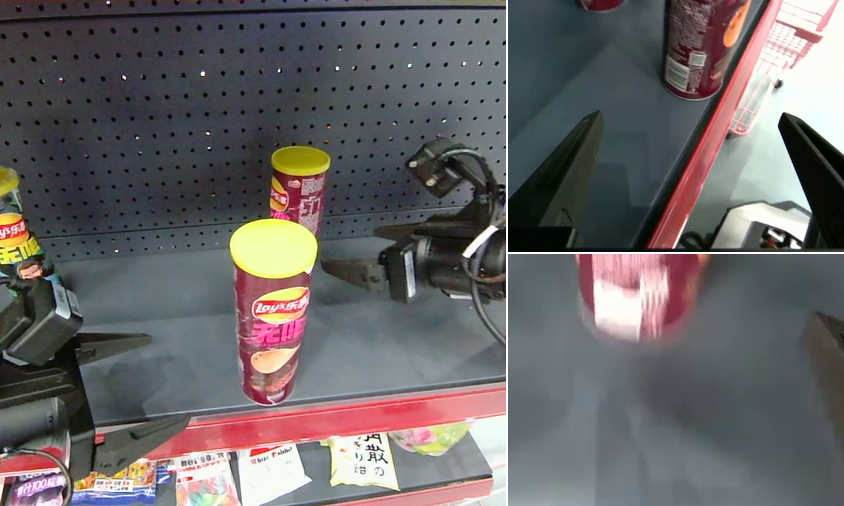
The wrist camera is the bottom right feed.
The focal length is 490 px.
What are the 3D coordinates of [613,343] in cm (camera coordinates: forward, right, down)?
(27.1, -3.4, -2.0)

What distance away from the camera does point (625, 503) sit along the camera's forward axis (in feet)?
0.79

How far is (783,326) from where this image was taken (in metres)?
0.29

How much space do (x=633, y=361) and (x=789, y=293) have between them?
0.10 m

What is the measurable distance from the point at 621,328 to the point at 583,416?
0.05 metres

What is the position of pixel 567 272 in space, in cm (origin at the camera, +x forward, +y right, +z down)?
(28.5, -6.3, -6.3)

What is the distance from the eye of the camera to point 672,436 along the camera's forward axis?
0.838ft

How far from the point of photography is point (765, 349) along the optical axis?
0.922 ft

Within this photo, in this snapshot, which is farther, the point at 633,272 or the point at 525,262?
the point at 525,262

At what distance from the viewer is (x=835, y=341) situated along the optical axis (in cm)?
11.7

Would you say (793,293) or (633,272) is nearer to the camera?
(633,272)

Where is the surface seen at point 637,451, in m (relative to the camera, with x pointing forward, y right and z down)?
(0.250, -0.020, 0.035)

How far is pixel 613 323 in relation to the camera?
0.26 meters

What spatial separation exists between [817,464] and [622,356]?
107 mm

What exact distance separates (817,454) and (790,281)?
0.326ft

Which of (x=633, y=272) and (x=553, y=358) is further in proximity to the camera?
(x=553, y=358)

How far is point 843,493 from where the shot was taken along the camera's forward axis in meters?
0.26

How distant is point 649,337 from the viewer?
27.4cm

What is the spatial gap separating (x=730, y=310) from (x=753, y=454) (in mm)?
81

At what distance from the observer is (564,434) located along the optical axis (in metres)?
0.25

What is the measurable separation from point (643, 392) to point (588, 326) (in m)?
0.05
